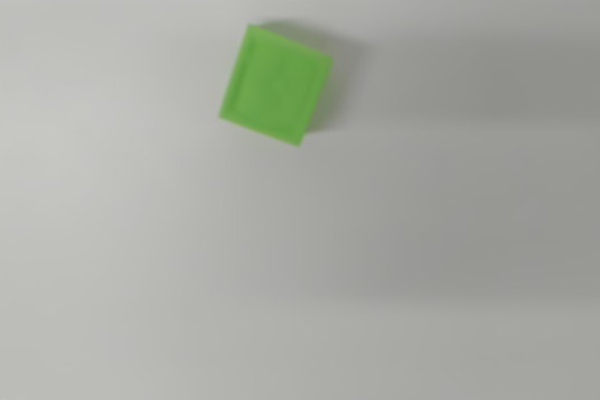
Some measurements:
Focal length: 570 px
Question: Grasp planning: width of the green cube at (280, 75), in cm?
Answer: 5.3

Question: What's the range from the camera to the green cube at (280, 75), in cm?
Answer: 33.8

